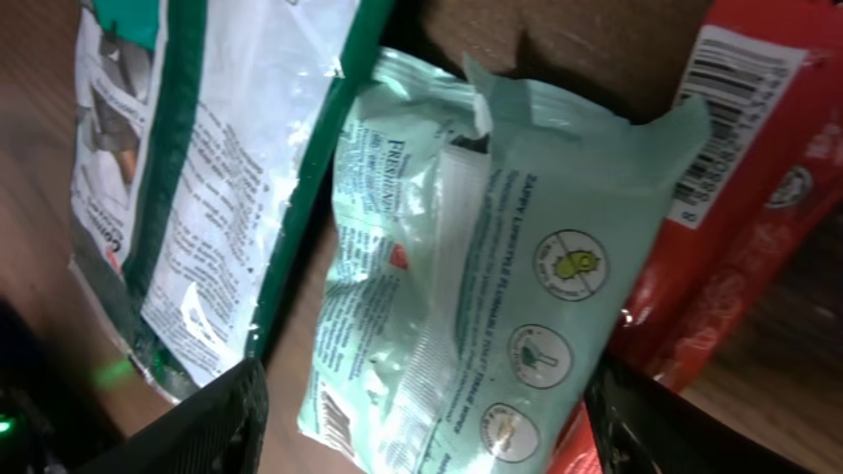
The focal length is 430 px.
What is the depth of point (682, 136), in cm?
7.8
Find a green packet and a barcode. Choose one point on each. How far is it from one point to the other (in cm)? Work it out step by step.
Green packet: pixel (505, 184), depth ~ 8.3 cm
Barcode: pixel (742, 70), depth ~ 7.4 cm
Difference in the image plane ~ 4.4 cm
Depth difference = 8.3 - 7.4 = 0.9 cm
Distance = sqrt(difference in the image plane**2 + depth difference**2) = sqrt(4.4**2 + 0.9**2) = 4.5 cm
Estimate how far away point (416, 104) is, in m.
0.101
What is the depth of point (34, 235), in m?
0.268
